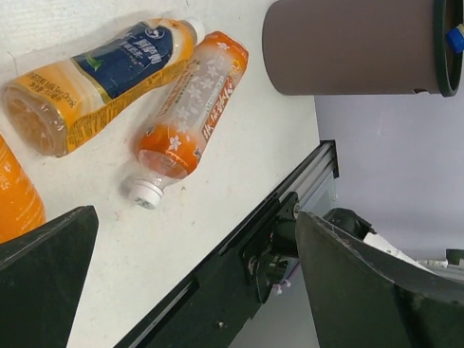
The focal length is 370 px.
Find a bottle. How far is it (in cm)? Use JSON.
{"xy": [172, 146], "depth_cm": 36.0}
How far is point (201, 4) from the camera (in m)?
0.47
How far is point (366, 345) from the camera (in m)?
0.09
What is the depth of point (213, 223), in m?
0.51
